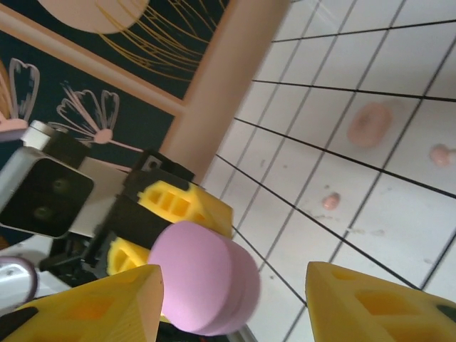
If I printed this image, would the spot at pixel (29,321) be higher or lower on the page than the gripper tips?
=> Lower.
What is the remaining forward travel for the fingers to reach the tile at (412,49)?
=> 13.4 inches.
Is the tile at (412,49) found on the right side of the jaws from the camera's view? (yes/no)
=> Yes.
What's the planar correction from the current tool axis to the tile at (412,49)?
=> 9.5 inches to the right, 2.2 inches up.
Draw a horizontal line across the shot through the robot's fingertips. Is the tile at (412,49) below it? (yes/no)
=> No.
